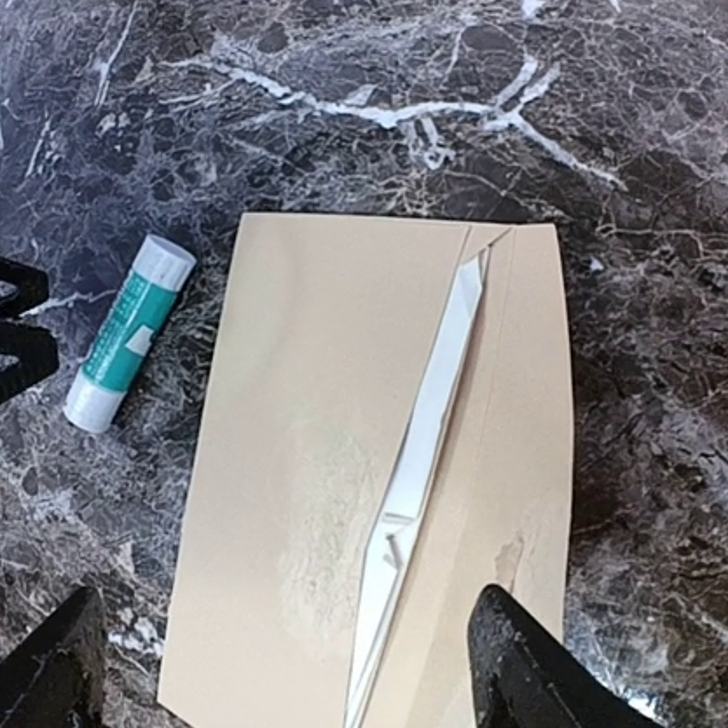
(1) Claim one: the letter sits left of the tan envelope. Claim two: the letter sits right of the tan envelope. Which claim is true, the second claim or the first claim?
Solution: The second claim.
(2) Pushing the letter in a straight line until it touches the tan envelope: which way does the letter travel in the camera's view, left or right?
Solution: Left.
